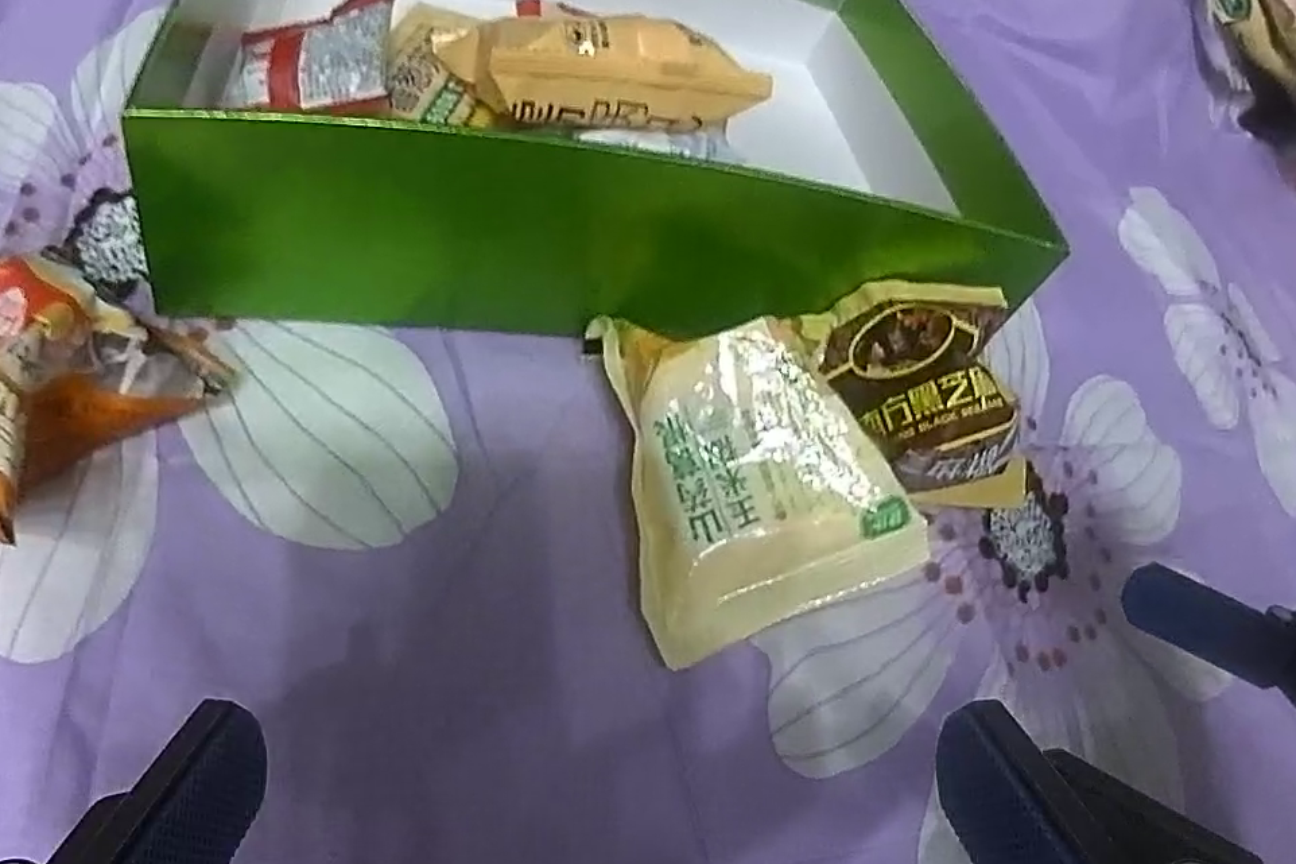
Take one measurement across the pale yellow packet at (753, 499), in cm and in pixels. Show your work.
True size ≈ 7.3 cm
Opposite edges: (687, 342), (801, 610)
Size in the image = sqrt((801 - 687)^2 + (610 - 342)^2) = 291 px
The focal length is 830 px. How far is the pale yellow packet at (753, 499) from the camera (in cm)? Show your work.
Depth = focal length * true size / size in the image = 830 * 7.3 / 291 = 20.8 cm
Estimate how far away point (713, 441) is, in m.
0.203
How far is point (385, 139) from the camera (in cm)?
16.8
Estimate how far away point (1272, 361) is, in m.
0.441
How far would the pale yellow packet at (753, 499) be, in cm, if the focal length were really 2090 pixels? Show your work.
Depth = focal length * true size / size in the image = 2090 * 7.3 / 291 = 52.4 cm
